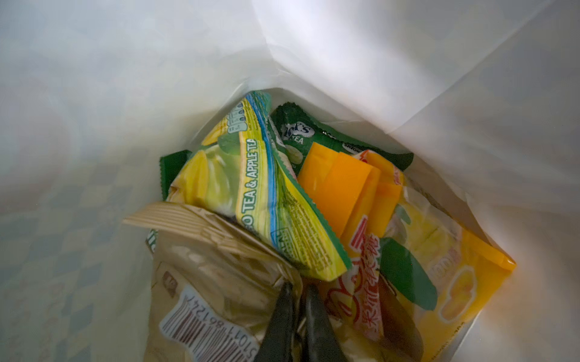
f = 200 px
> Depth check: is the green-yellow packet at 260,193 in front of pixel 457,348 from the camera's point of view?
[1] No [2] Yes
[2] Yes
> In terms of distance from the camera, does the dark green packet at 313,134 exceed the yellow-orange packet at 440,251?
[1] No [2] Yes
[2] Yes
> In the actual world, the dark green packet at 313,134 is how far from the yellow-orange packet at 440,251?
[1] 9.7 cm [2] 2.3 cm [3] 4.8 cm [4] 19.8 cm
[1] 9.7 cm
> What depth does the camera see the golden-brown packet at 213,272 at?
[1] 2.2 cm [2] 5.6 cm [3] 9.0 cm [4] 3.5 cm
[3] 9.0 cm
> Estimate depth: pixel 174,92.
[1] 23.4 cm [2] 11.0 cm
[2] 11.0 cm
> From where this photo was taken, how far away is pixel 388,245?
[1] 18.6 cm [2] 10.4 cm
[2] 10.4 cm
